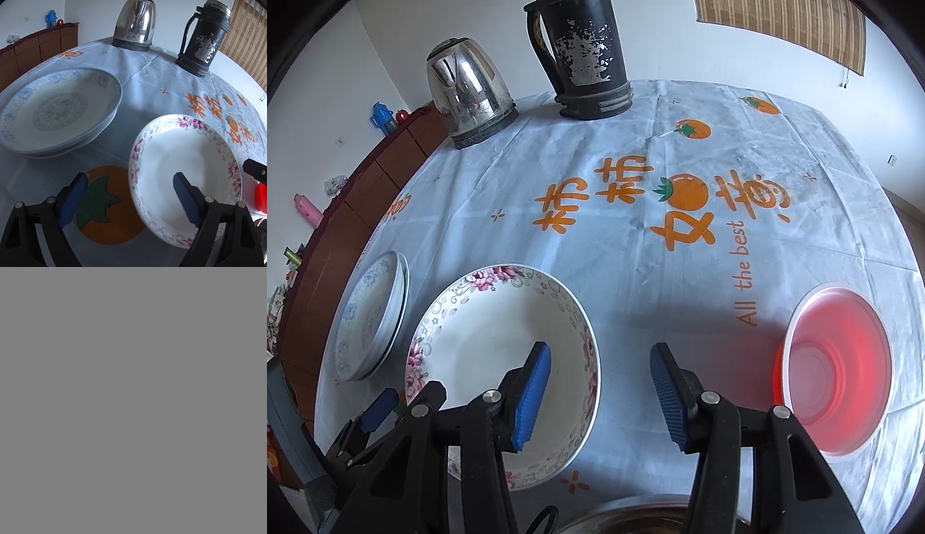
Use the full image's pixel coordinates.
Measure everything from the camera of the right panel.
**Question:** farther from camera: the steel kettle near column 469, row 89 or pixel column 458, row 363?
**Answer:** the steel kettle near column 469, row 89

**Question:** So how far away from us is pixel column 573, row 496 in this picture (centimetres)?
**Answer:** ~13.0 cm

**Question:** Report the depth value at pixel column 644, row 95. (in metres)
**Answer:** ~0.385 m

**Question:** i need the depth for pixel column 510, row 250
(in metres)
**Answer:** ~0.242 m

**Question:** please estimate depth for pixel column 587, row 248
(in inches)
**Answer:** ~8.9 in

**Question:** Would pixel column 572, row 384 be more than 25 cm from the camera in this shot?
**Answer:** no

